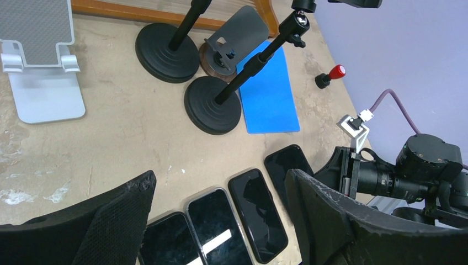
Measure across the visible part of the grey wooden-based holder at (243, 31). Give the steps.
Real size ≈ 12.6 cm
Edge pixels: (209, 64), (261, 19)
Apparent size = √((261 − 209)² + (64 − 19)²) = 69 px
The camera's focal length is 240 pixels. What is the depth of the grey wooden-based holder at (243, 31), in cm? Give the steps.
Distance from the camera = focal length × real size ÷ apparent size = 240 × 12.6 ÷ 69 = 43.8 cm
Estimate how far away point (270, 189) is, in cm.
45.3
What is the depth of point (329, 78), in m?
0.65
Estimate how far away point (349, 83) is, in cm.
80.9
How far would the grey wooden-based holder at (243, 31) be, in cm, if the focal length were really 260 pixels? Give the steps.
Distance from the camera = focal length × real size ÷ apparent size = 260 × 12.6 ÷ 69 = 47.5 cm
